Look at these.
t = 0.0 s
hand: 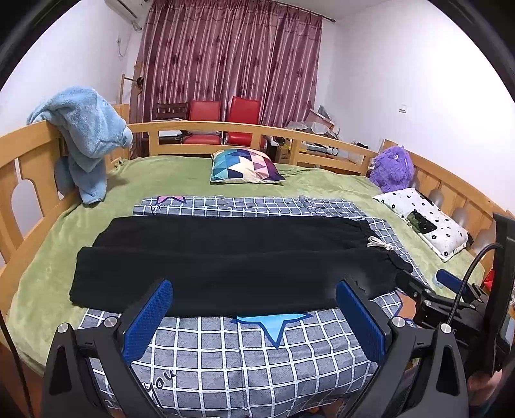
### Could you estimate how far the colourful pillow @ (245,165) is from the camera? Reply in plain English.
About 0.965 m from the camera.

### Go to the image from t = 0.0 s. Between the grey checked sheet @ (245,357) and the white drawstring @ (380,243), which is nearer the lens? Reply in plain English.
The grey checked sheet is in front.

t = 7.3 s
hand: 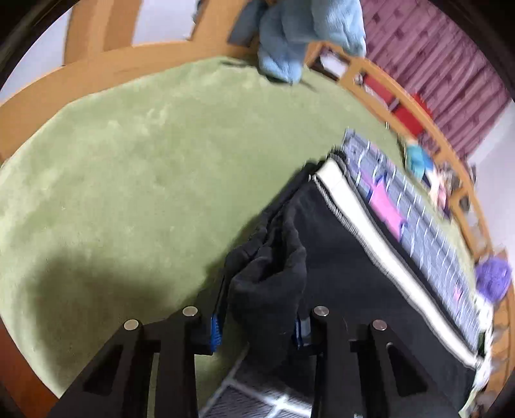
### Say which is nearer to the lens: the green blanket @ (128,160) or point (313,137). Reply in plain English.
Should be the green blanket @ (128,160).

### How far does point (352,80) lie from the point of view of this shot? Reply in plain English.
0.702 m.

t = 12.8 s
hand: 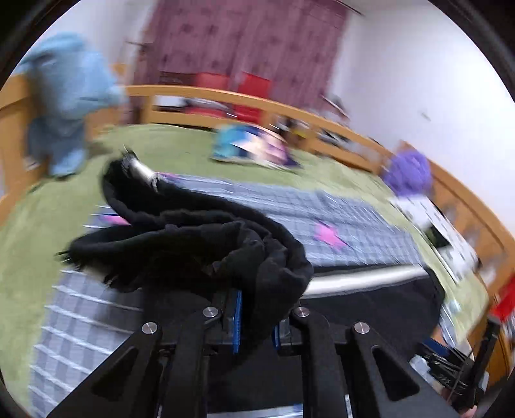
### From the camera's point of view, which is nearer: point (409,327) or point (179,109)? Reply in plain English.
Point (409,327) sits closer.

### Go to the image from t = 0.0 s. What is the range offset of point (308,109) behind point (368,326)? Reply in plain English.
2.292 m, approximately.

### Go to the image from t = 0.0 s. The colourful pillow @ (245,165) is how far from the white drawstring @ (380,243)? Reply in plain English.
Close to 0.712 m.

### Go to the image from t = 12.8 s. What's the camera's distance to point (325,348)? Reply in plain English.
About 0.052 m from the camera.

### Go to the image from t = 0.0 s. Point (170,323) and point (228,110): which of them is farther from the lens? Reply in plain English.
Point (228,110) is further away.

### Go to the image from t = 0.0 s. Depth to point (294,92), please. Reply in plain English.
Roughly 2.204 m.

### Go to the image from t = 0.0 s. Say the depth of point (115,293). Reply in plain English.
It's about 0.326 m away.

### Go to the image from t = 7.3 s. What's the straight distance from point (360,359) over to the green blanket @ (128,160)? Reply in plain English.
About 0.191 m.

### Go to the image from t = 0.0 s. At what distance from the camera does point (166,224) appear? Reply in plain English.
Depth: 0.569 m.

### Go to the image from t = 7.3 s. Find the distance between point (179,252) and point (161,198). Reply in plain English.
About 0.042 m.

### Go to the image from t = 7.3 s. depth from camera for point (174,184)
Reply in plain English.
Roughly 0.140 m from the viewpoint.

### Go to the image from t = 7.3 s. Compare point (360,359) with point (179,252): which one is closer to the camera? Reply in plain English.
Point (360,359).

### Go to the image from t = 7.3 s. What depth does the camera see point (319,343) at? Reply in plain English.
About 0.065 m.

